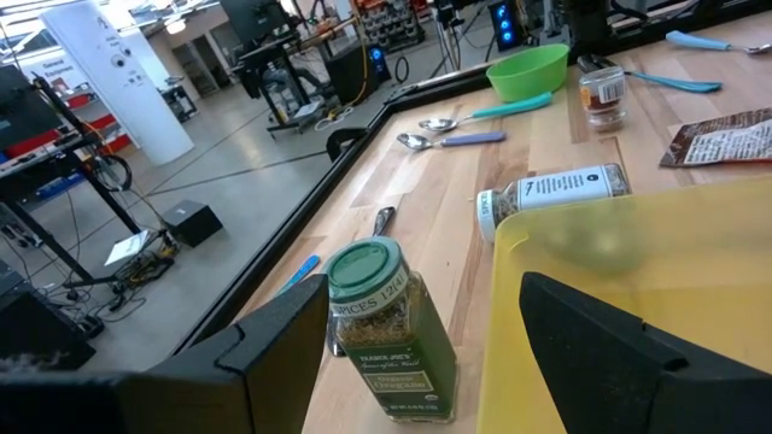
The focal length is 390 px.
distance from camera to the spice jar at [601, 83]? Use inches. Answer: 15.5 inches
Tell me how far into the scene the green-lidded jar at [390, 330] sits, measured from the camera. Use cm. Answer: 19.3 centimeters
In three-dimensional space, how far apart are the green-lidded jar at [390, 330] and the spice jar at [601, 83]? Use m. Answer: 0.351 meters
